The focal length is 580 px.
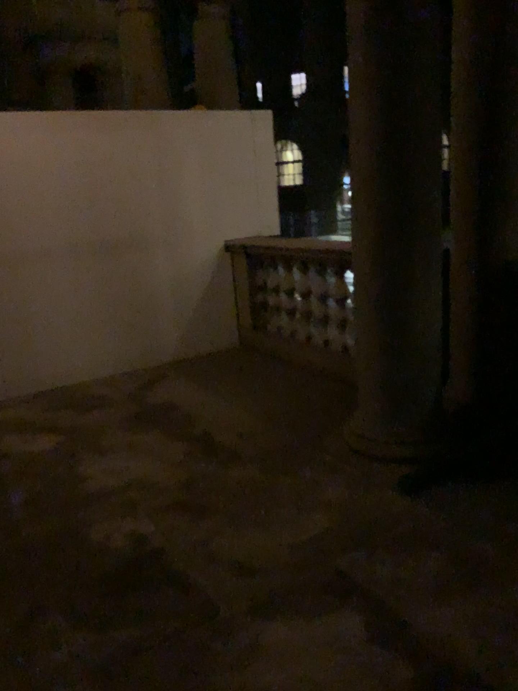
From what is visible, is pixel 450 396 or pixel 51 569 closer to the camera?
pixel 51 569

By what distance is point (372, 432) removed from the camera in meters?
2.84

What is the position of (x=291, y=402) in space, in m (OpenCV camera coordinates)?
(0.23, 0.44, 3.92)

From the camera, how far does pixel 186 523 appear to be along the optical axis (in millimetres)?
2539

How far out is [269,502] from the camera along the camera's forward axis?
2668 millimetres

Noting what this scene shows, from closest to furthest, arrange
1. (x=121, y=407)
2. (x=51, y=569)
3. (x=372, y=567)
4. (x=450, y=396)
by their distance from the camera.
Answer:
1. (x=372, y=567)
2. (x=51, y=569)
3. (x=450, y=396)
4. (x=121, y=407)

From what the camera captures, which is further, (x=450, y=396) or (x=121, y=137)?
(x=121, y=137)

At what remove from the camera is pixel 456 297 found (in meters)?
2.97

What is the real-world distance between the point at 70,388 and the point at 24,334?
1.79 feet

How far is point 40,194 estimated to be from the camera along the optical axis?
441 cm

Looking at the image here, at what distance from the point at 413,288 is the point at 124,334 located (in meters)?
2.95

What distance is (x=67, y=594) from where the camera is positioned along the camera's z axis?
213 cm

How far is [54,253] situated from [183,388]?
1.48 metres

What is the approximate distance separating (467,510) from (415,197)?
137 cm

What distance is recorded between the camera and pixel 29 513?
8.96ft

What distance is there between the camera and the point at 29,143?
14.2 feet

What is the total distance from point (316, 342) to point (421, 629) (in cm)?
290

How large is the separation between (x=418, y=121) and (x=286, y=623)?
205 cm

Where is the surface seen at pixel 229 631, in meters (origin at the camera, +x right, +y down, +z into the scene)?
(-0.09, 0.96, 1.89)

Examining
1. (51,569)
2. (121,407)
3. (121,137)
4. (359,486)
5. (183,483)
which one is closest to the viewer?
(51,569)

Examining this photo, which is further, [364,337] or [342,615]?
[364,337]

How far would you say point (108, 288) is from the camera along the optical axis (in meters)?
4.80

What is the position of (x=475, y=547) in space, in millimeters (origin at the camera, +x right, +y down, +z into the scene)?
(828, 801, 2209)
